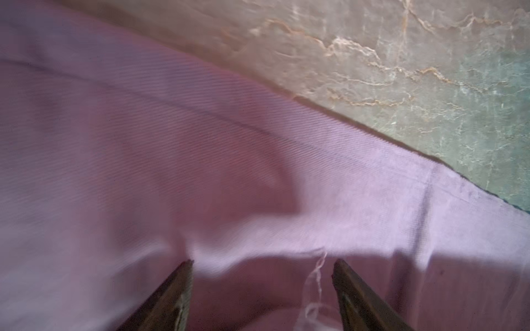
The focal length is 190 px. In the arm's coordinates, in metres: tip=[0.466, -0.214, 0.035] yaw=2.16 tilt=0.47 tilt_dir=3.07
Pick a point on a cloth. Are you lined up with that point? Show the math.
Cloth: pixel (161, 163)
Where the gripper would land: (251, 249)
Error right in the picture ≈ -0.048 m
Error up in the picture ≈ 0.051 m
Picture right, in the arm's axes = (cos(yaw), sin(yaw)) = (cos(2.16), sin(2.16)) = (-0.556, 0.831)
Picture up, in the arm's axes = (-sin(yaw), cos(yaw)) = (-0.831, -0.556)
Move = error right · picture right + error up · picture up = -0.048 · (-0.556, 0.831) + 0.051 · (-0.831, -0.556) = (-0.016, -0.068) m
Target = tip + move = (0.466, -0.214) + (-0.016, -0.068) = (0.450, -0.282) m
Distance to move = √((-0.016)² + (-0.068)²) = 0.070 m
Lined up (within 0.02 m)? 0.070 ≥ 0.02, so no
